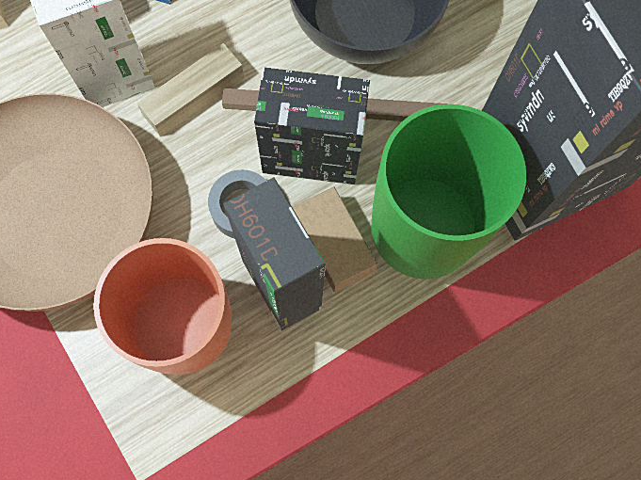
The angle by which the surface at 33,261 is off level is 0°.
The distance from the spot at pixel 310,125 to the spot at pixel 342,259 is 4.1 inches.
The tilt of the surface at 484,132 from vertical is 1°.
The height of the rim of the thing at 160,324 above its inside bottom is 3.2 inches.
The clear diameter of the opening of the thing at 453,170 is 3.2 inches.
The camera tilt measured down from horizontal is 74°.
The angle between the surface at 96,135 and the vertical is 51°.
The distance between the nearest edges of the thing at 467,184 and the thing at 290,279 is 2.2 inches.
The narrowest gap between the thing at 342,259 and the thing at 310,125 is 0.5 inches.
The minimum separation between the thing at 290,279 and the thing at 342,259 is 0.6 inches.
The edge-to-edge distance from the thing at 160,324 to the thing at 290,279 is 0.8 inches.
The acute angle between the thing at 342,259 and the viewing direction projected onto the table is 31°.
